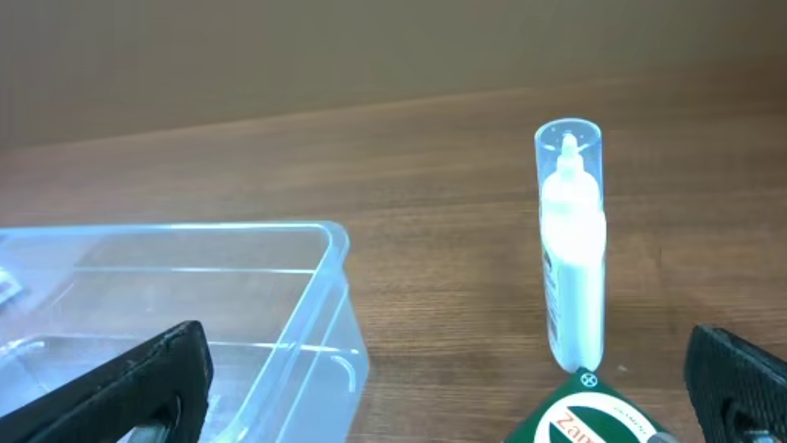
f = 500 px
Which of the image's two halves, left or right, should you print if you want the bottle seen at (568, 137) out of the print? Left
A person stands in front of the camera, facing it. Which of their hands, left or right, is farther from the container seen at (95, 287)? Left
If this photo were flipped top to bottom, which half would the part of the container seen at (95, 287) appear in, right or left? Left
